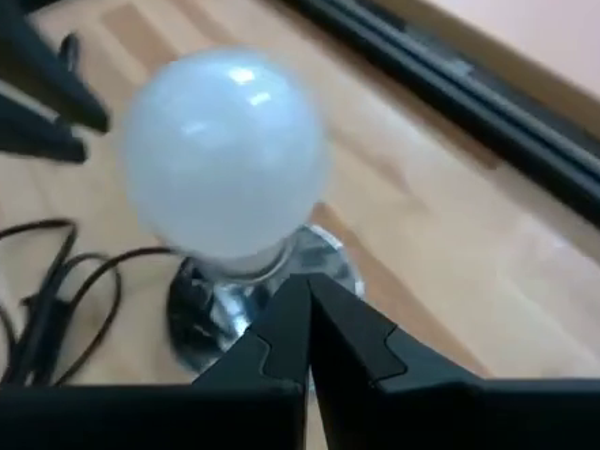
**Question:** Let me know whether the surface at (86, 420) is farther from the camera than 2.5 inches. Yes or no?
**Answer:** no

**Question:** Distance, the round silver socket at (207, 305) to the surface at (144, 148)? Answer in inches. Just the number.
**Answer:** 5

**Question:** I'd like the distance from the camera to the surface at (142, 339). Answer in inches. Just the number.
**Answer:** 9

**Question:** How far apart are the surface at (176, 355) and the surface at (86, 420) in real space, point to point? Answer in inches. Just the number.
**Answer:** 8

